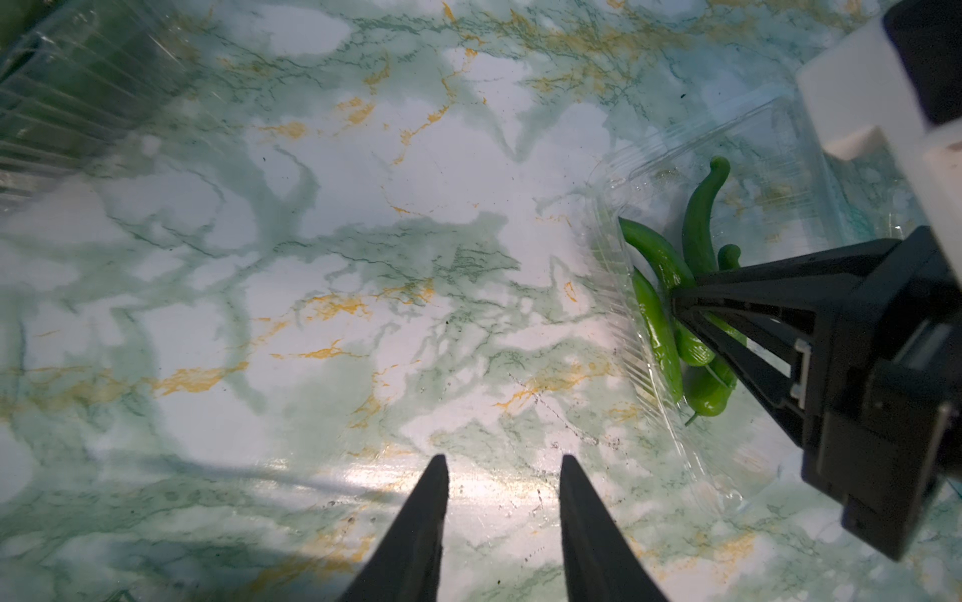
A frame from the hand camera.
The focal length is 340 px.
With x growing to the right, is centre_x minus the container @ [776, 211]'s x greater than zero?
no
Which of the gripper's sides, right or left, faces away from the pepper @ [696, 233] from the wrist camera's view?
left
